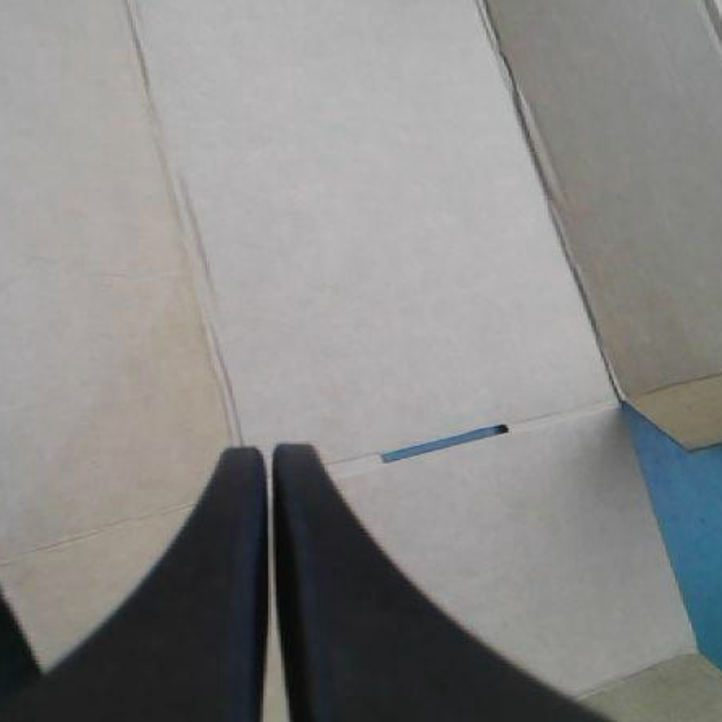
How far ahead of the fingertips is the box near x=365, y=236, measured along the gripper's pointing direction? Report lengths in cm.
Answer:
21.6
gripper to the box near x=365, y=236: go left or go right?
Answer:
right
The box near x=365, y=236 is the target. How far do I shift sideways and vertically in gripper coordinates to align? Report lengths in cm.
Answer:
right 4.3 / down 2.3
